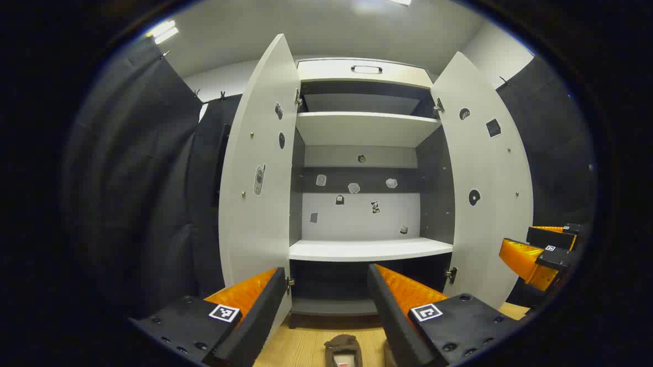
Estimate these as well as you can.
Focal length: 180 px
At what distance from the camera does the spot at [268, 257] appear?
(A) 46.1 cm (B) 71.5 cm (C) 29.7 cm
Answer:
C
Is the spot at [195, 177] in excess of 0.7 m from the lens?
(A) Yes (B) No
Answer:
A
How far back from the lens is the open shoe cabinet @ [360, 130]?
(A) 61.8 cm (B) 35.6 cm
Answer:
A
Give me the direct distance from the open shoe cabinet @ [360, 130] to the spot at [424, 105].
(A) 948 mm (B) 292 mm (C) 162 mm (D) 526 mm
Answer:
B
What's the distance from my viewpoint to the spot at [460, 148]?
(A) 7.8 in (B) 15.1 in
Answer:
B
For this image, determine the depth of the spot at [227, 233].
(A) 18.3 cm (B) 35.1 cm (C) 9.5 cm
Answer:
A
